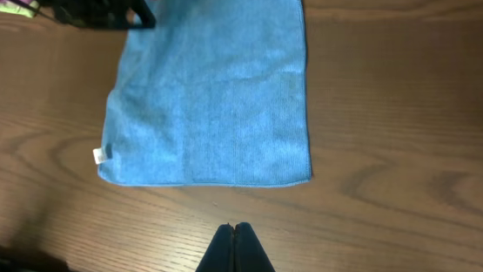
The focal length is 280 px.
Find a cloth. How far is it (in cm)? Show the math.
Location: (204, 125)
Endpoints: (115, 86), (305, 86)
Size in pixels = 305 - 115 = 190 px
Real size ≈ 28.3 cm
Depth = focal length * real size / size in pixels = 280 * 28.3 / 190 = 41.7 cm
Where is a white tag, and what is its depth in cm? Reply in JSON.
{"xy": [100, 159], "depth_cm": 41.7}
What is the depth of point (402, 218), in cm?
31.4
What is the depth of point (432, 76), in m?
0.33
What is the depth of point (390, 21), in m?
0.35
